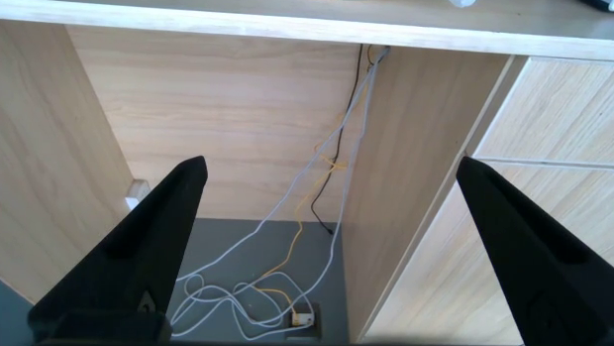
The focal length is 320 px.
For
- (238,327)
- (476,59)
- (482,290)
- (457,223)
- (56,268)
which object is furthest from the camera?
(238,327)

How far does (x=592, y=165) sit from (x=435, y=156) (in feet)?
0.567

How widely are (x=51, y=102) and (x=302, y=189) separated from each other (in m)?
0.703

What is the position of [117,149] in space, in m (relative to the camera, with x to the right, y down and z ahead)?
(-0.564, -0.070, 0.998)

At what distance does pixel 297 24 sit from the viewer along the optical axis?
0.271 m

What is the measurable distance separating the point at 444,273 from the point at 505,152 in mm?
283

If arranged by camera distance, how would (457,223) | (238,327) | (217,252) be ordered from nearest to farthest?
(457,223) → (238,327) → (217,252)

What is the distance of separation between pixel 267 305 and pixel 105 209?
22.14 inches

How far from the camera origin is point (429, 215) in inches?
18.85

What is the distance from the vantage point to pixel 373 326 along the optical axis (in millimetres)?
767

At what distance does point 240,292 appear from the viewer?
3.522 feet

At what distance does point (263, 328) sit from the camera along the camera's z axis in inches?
39.68

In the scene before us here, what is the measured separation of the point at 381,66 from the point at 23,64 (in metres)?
0.738

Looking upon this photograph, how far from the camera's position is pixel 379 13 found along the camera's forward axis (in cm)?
28.5

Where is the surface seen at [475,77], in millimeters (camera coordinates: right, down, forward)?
(190, -106, 371)

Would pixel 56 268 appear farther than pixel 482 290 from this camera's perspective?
Yes

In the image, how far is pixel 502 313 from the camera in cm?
70.7

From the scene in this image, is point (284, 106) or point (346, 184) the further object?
point (346, 184)

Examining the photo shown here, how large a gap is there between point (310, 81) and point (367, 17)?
58.2 centimetres

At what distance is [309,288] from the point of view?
1086 millimetres

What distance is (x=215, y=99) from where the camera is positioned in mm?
896

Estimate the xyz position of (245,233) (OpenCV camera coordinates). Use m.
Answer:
(-0.222, 0.222, 1.206)

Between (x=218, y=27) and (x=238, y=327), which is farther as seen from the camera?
(x=238, y=327)
